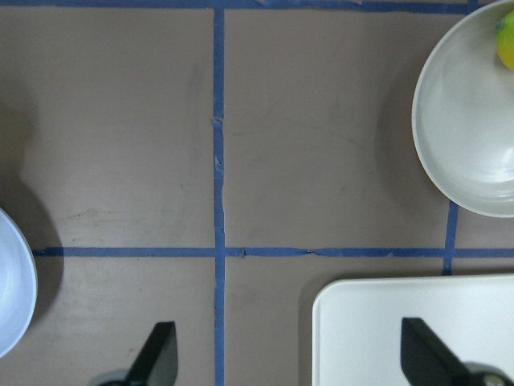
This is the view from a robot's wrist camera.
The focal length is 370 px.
Question: Ignoring left-right and up-down, how far ahead of the fingers along the gripper's axis is the plate @ (x=463, y=104)?
Answer: Approx. 20.9cm.

Question: How far to the left or right of where the gripper is pointing is the plate @ (x=463, y=104)?
Answer: 18.4cm to the right, more or less.

